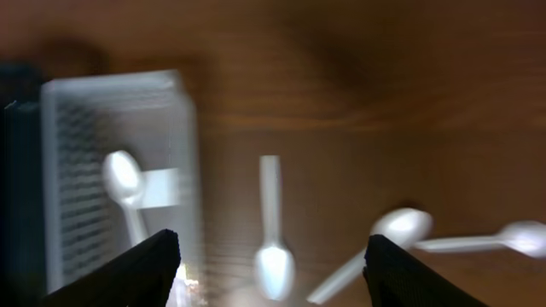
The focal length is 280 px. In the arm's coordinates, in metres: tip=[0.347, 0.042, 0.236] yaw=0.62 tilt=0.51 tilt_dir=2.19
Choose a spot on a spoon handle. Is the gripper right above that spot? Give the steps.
Spoon handle: pixel (270, 165)
Where the gripper would land: (271, 197)
Error right in the image: about -0.003 m
Error up in the image: about 0.038 m
Image right, in the arm's axes = (cos(yaw), sin(yaw)) = (cos(0.62), sin(0.62)) = (0.814, 0.581)
Image up, in the arm's axes = (-sin(yaw), cos(yaw)) = (-0.581, 0.814)
Move = error right * image right + error up * image up = -0.003 * (0.814, 0.581) + 0.038 * (-0.581, 0.814) = (-0.025, 0.029) m
Goal = tip + move = (0.347, 0.042) + (-0.025, 0.029) = (0.322, 0.071) m
Distance to move = sqrt((-0.025)^2 + 0.029^2) = 0.038 m
Lined up (within 0.02 m)? 0.038 >= 0.02, so no
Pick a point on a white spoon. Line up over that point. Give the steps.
White spoon: pixel (522, 237)
Where the gripper would land: (271, 197)
Error right in the image: about 0.303 m
Error up in the image: about -0.047 m
Image right, in the arm's axes = (cos(yaw), sin(yaw)) = (cos(0.62), sin(0.62)) = (0.814, 0.581)
Image up, in the arm's axes = (-sin(yaw), cos(yaw)) = (-0.581, 0.814)
Move = error right * image right + error up * image up = 0.303 * (0.814, 0.581) + (-0.047) * (-0.581, 0.814) = (0.274, 0.138) m
Goal = tip + move = (0.347, 0.042) + (0.274, 0.138) = (0.621, 0.180) m
Distance to move = sqrt(0.274^2 + 0.138^2) = 0.307 m
Lined up to begin with (within 0.02 m)? 0.307 >= 0.02, so no
